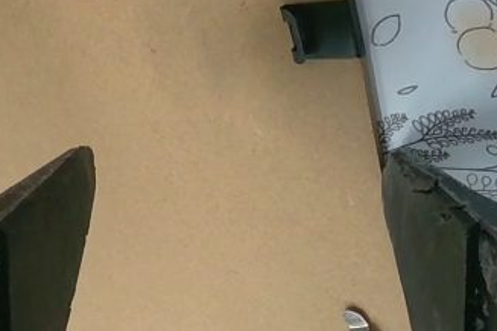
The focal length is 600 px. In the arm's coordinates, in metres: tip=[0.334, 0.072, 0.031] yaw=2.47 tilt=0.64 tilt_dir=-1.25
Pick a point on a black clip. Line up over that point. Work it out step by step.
Black clip: at (324, 28)
Going straight down, the gripper lands at: (279, 119)
Error right in the image ≈ 0.012 m
Error up in the image ≈ 0.031 m
Image right, in the arm's axes = (cos(yaw), sin(yaw)) = (cos(2.47), sin(2.47)) = (-0.783, 0.622)
Image up, in the arm's axes = (-sin(yaw), cos(yaw)) = (-0.622, -0.783)
Move = error right · image right + error up · image up = 0.012 · (-0.783, 0.622) + 0.031 · (-0.622, -0.783) = (-0.029, -0.017) m
Goal = tip + move = (0.334, 0.072) + (-0.029, -0.017) = (0.305, 0.055) m
Length of the move = √((-0.029)² + (-0.017)²) = 0.034 m
Lined up already (within 0.02 m)? 0.034 ≥ 0.02, so no
